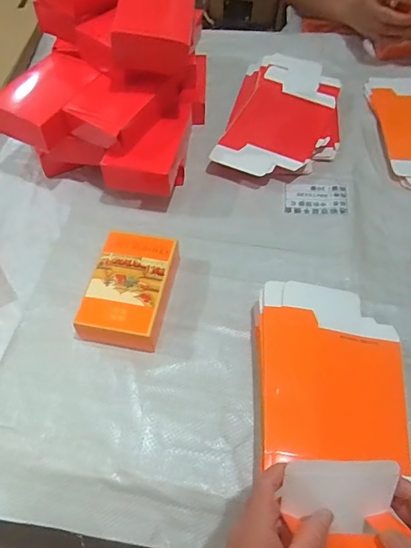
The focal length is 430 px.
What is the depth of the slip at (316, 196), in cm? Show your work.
Edge pixels: (283, 198), (348, 198)
True size ≈ 10.3 cm
Apparent size = 348 − 283 = 65 px
Distance from the camera = focal length × true size ÷ apparent size = 430 × 10.3 ÷ 65 = 68.1 cm
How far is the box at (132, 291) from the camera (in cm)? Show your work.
Edge pixels: (140, 234), (111, 345)
True size ≈ 15.3 cm
Apparent size = √((140 − 111)² + (345 − 234)²) = 115 px
Distance from the camera = focal length × true size ÷ apparent size = 430 × 15.3 ÷ 115 = 57.2 cm
